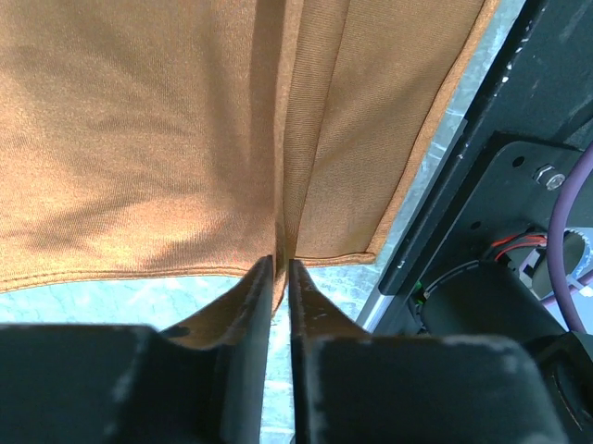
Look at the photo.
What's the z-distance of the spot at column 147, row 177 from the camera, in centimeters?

15.3

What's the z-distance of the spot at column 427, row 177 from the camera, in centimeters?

18.5

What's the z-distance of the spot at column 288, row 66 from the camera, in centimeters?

13.3

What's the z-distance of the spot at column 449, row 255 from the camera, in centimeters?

21.1

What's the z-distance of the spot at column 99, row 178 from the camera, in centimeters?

14.9

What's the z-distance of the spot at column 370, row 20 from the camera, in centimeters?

13.2

